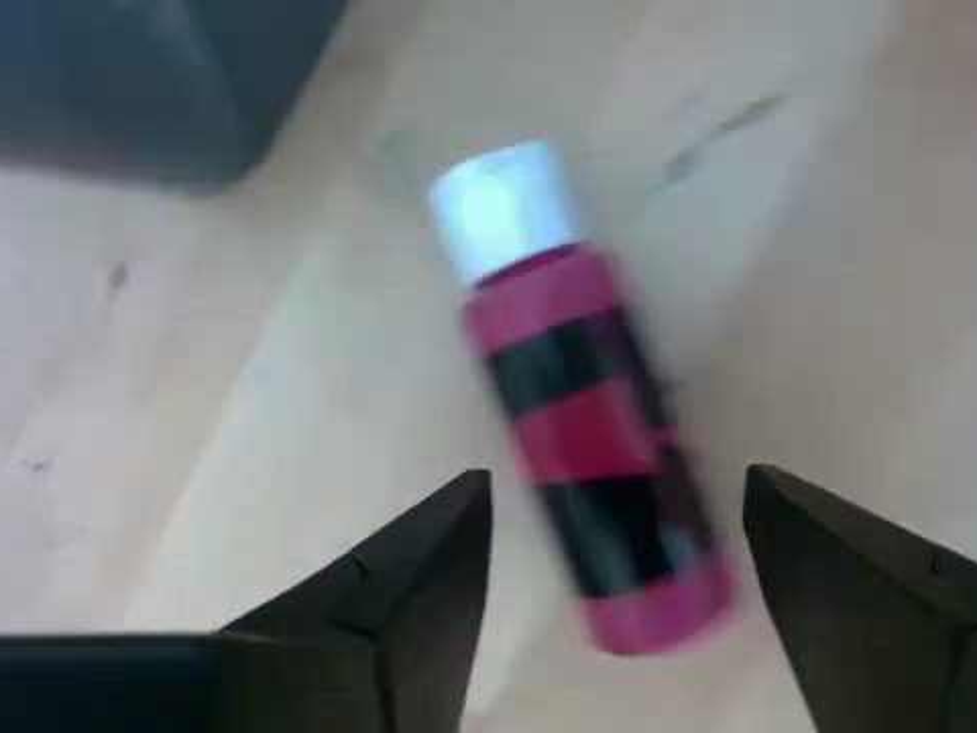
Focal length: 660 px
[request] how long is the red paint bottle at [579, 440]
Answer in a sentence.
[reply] Measured along its longest side, the red paint bottle at [579, 440] is about 10.8 cm.
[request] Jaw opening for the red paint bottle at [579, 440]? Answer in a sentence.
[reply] Width-wise, the red paint bottle at [579, 440] comes in at 3.2 cm.
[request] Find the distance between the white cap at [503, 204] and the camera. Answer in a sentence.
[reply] Measured from the camera, the white cap at [503, 204] is 13.5 cm away.
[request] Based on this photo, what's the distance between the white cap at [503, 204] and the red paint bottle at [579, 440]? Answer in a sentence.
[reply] The distance of the white cap at [503, 204] from the red paint bottle at [579, 440] is about 5.0 cm.
